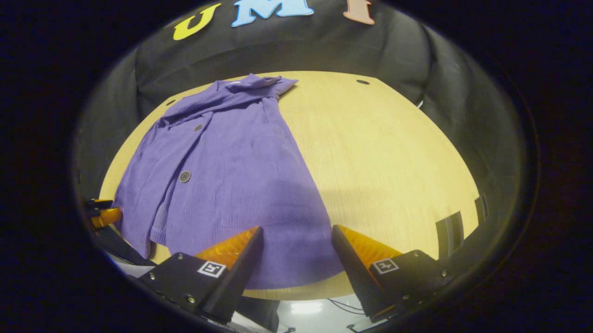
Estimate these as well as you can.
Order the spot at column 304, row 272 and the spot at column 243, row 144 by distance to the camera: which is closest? The spot at column 304, row 272, by the look of it.
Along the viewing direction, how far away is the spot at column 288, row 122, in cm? Its depth is about 25.0 cm.
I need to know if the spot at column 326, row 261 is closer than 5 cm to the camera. no
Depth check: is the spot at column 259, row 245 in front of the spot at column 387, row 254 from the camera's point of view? no
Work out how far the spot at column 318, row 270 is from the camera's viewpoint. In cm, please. Around 10.6 cm.
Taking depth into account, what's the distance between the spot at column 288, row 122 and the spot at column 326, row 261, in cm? About 24.0 cm.
